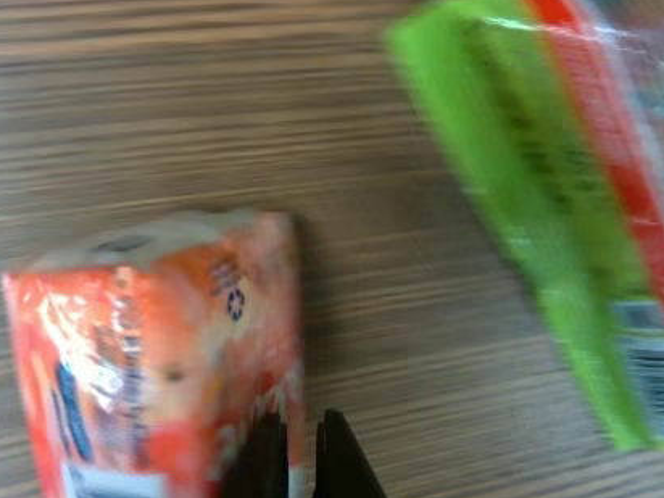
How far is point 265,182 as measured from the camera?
11.8 cm

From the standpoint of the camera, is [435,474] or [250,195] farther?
[435,474]

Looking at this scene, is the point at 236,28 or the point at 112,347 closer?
the point at 112,347

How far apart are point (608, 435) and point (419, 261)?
8.8cm

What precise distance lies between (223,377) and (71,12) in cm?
7.8

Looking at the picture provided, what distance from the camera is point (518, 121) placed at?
119 mm

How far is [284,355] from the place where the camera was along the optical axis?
0.101 meters

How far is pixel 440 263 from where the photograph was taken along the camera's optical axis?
135 millimetres

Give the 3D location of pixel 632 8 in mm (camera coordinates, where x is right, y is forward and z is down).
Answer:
(58, 105, -47)

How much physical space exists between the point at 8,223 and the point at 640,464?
19.3cm

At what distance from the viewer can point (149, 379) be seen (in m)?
0.074

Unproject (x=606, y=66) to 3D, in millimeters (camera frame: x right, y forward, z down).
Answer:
(55, 108, -37)

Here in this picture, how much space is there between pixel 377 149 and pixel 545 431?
3.87 inches

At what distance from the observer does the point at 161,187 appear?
112mm

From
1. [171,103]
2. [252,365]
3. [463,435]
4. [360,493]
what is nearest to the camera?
[360,493]

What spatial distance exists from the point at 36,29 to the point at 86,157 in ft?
0.085

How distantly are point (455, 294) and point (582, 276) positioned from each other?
0.103ft

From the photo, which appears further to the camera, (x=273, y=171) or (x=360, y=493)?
(x=273, y=171)

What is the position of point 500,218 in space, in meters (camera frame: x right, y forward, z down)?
(0.042, 0.133, -0.008)

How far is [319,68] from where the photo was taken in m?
0.117

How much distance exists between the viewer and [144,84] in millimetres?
107

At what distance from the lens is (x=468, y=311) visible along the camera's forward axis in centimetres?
14.0

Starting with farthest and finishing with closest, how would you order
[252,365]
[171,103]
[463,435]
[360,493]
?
[463,435], [171,103], [252,365], [360,493]
